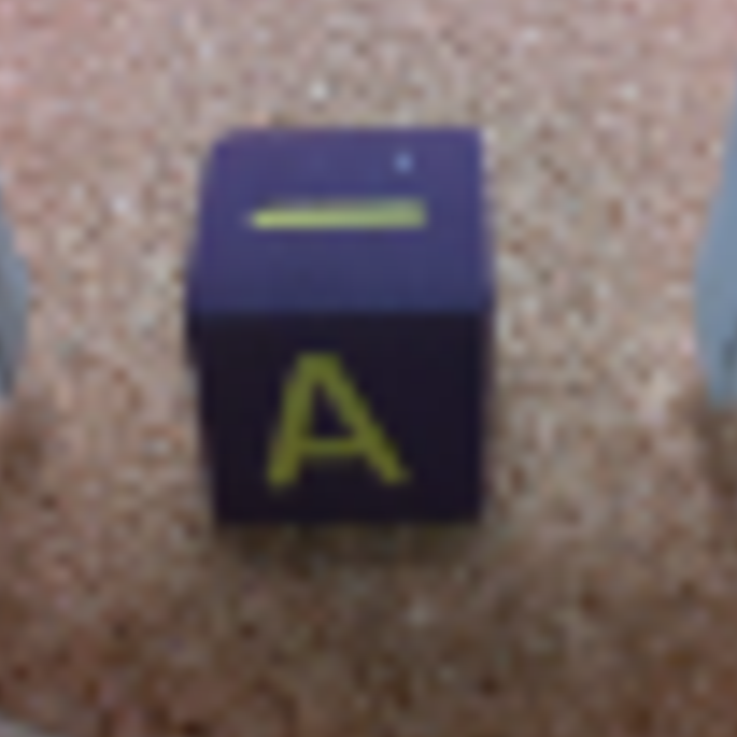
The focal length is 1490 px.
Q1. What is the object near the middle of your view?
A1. A dark purple-blue lettered block

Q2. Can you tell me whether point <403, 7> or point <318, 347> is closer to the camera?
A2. point <318, 347>

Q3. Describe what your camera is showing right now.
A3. A dark purple-blue block with a yellow-green letter A on its front and a bar on its top sits on a speckled brownish surface, with pale grey-blue shapes at the left and right edges.

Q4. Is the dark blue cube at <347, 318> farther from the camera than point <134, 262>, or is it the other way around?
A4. point <134, 262>

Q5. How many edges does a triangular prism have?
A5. Nine edges

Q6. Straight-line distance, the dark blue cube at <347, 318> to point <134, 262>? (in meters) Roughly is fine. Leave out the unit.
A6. 0.07

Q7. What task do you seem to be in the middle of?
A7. I seem to be lining up my gripper to pick something up.

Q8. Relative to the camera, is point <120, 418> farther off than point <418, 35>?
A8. No.

